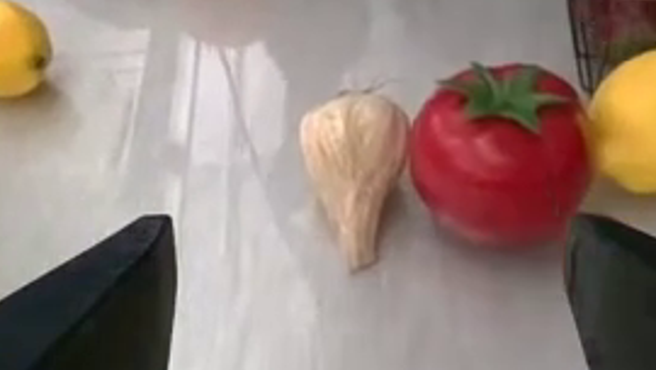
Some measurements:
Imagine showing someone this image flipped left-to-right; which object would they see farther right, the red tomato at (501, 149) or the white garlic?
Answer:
the white garlic
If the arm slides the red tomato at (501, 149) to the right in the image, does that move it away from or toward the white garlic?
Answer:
away from
